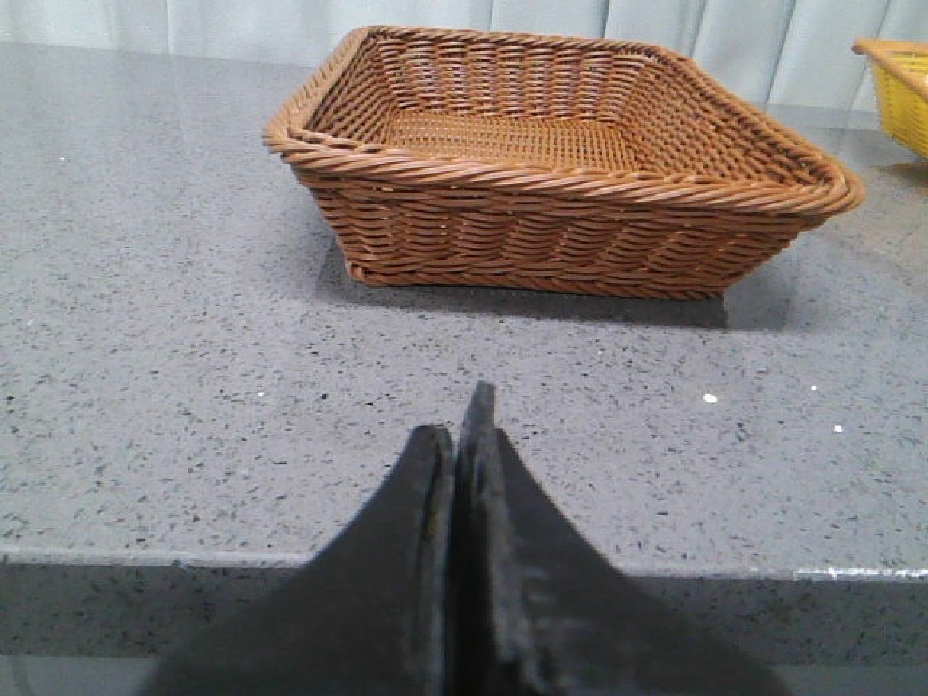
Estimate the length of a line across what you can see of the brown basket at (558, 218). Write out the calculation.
True span ≈ 23.1 cm
Opposite edges: (271, 150), (857, 177)
Span in the image = √((857 − 271)² + (177 − 150)²) = 587 px
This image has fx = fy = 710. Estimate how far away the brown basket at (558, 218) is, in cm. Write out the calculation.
Distance = focal length × true span / span in the image = 710 × 23.1 / 587 = 27.9 cm
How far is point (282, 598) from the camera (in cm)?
6.6
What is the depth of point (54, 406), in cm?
22.5
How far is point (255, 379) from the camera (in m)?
0.25
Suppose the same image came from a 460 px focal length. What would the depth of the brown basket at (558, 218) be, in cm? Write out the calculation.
Distance = focal length × true span / span in the image = 460 × 23.1 / 587 = 18.1 cm
